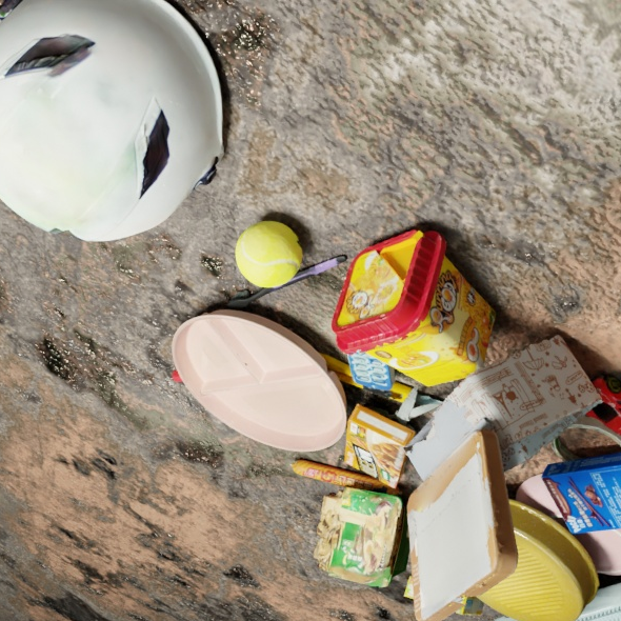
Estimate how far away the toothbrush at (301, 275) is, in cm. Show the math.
Opposite edges: (227, 305), (346, 254)
True size across the line of sight ~ 13.7 cm
Apparent size = sqrt((346 - 227)**2 + (305 - 254)**2) = 129 px
Focal length ~ 970 px
Depth = focal length * true size / apparent size = 970 * 13.7 / 129 = 103.0 cm
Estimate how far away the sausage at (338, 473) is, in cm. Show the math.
Opposite edges: (291, 466), (397, 490)
True size across the line of sight ~ 14.6 cm
Apparent size = sqrt((397 - 291)**2 + (490 - 466)**2) = 109 px
Depth = focal length * true size / apparent size = 970 * 14.6 / 109 = 129.9 cm
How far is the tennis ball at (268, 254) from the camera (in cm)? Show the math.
Opposite edges: (234, 254), (302, 254)
True size across the line of sight ~ 6.7 cm
Apparent size = 302 - 234 = 68 px
Depth = focal length * true size / apparent size = 970 * 6.7 / 68 = 95.6 cm
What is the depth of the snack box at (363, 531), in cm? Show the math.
Opposite edges: (368, 490), (351, 581)
True size across the line of sight ~ 12.4 cm
Apparent size = sqrt((368 - 351)**2 + (581 - 490)**2) = 93 px
Depth = focal length * true size / apparent size = 970 * 12.4 / 93 = 129.3 cm
